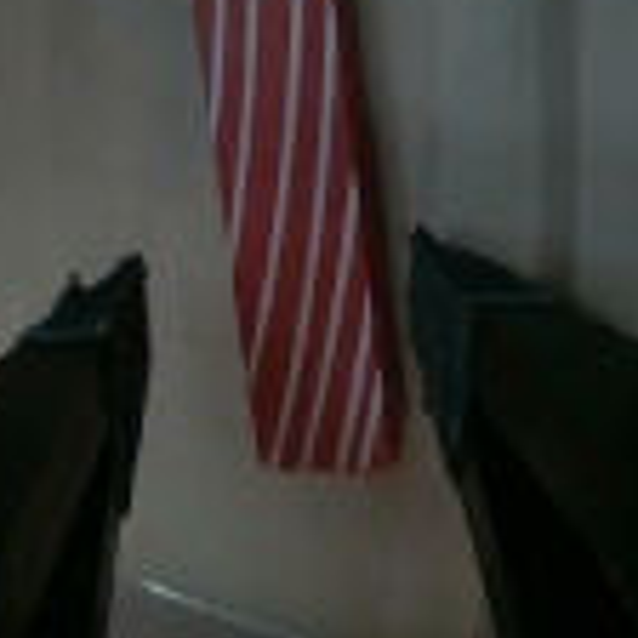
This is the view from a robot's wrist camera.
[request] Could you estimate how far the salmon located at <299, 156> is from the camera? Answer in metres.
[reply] Roughly 0.137 metres.
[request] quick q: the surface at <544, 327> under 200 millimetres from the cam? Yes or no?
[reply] Yes.
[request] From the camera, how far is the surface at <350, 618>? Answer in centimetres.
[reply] 16.2 centimetres, roughly.
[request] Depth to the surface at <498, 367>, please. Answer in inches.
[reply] Close to 4.4 inches.
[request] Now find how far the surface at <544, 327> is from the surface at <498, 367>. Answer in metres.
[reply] My estimate is 0.007 metres.
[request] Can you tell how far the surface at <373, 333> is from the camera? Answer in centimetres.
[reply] Roughly 14.0 centimetres.
